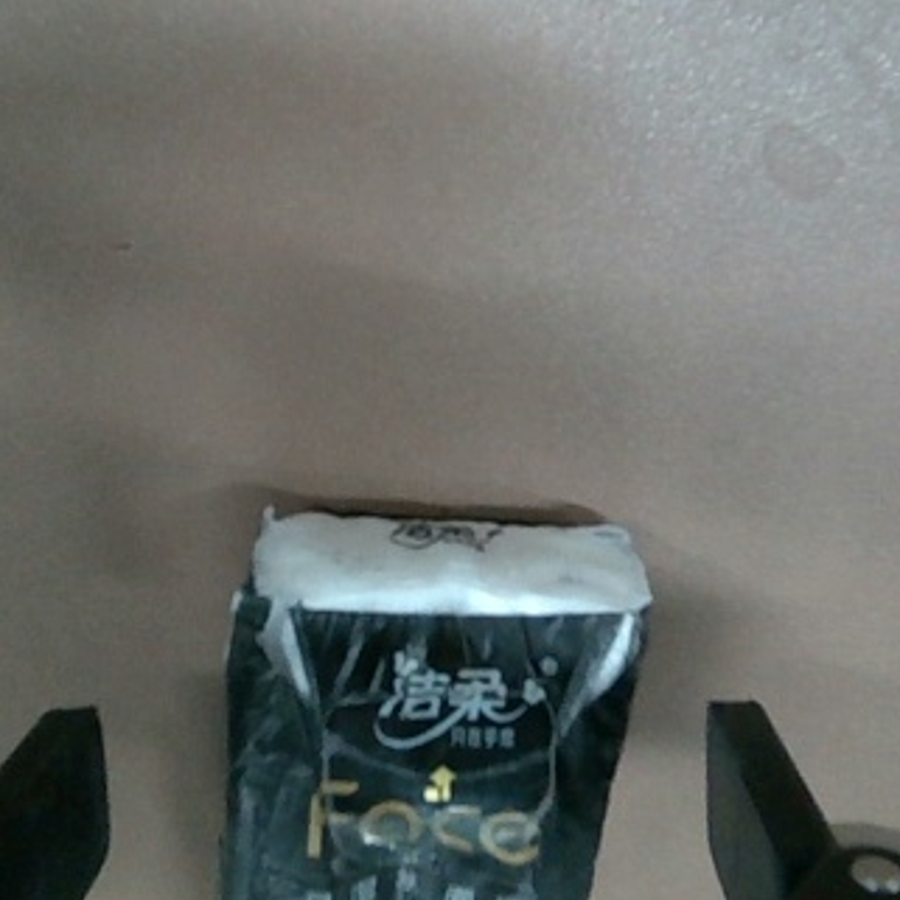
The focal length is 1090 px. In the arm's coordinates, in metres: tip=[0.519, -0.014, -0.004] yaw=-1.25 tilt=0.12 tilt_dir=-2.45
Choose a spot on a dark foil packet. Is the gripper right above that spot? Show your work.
Dark foil packet: pixel (430, 780)
Where the gripper would land: (406, 730)
Offset right in the picture ~ 0.003 m
Offset up in the picture ~ 0.009 m (measured in the arm's xy plane; from this camera angle, the point appears below the landing spot)
Picture right, in the arm's axes = (cos(yaw), sin(yaw)) = (cos(-1.25), sin(-1.25)) = (0.315, -0.949)
Picture up, in the arm's axes = (-sin(yaw), cos(yaw)) = (0.949, 0.315)
Move = offset right * picture right + offset up * picture up = 0.003 * (0.315, -0.949) + 0.009 * (0.949, 0.315) = (0.009, 0.000) m
New position = tip + move = (0.519, -0.014) + (0.009, 0.000) = (0.528, -0.014) m
Length of the move = sqrt(0.009**2 + 0.000**2) = 0.009 m
Lined up (within 0.02 m)? 0.009 < 0.02, so yes
